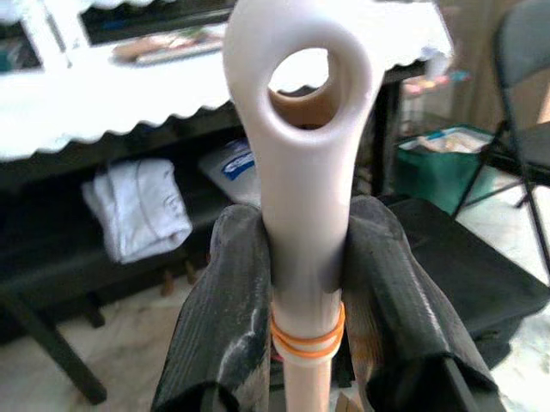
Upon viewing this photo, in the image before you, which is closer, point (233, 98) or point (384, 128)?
point (233, 98)

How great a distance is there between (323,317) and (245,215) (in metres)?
0.039

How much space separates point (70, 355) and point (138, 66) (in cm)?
63.2

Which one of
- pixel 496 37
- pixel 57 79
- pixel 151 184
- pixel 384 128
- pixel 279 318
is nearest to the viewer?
pixel 279 318

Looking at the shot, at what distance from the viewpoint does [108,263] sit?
0.646 metres

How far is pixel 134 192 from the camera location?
67.2 centimetres

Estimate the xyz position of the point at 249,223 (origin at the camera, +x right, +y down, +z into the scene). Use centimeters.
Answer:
(-0.7, 0.5, 8.3)

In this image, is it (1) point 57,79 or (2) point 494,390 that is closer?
(2) point 494,390

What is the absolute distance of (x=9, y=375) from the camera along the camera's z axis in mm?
922

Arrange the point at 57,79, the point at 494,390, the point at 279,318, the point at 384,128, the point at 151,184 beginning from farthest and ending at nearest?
the point at 384,128 > the point at 151,184 > the point at 57,79 > the point at 279,318 > the point at 494,390

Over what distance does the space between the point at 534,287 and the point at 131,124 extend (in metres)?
0.864

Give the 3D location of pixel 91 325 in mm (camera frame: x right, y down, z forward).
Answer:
(-556, 367, 1029)

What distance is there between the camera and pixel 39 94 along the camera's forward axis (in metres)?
0.545

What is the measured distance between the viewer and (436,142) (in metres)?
1.307

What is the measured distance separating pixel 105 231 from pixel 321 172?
0.663 meters

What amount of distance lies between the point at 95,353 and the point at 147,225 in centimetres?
55.9

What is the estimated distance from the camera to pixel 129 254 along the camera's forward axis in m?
0.614

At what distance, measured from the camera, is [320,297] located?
9.4 cm

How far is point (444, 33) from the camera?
798 mm

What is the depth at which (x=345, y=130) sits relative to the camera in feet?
0.212

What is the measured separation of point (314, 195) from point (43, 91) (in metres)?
0.631

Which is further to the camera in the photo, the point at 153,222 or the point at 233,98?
the point at 153,222

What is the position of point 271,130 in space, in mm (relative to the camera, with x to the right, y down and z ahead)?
(-1, -13, 64)
